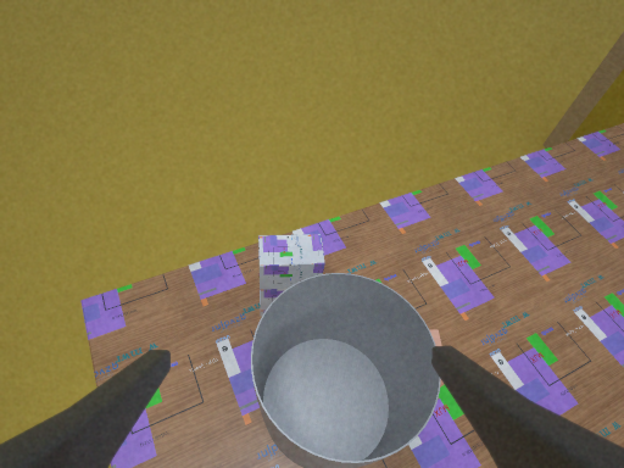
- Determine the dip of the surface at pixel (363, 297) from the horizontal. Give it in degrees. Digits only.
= 87
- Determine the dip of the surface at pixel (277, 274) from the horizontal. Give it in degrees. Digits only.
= 90
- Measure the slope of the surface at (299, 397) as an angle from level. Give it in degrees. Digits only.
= 0
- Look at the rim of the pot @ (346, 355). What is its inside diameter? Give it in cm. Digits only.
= 16
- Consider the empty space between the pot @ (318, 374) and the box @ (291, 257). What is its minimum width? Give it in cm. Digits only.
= 3
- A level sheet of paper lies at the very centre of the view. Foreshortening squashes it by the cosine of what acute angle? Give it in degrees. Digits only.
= 37
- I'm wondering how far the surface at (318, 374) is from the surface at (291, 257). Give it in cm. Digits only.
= 15
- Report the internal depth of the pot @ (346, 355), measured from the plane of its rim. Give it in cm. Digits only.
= 14
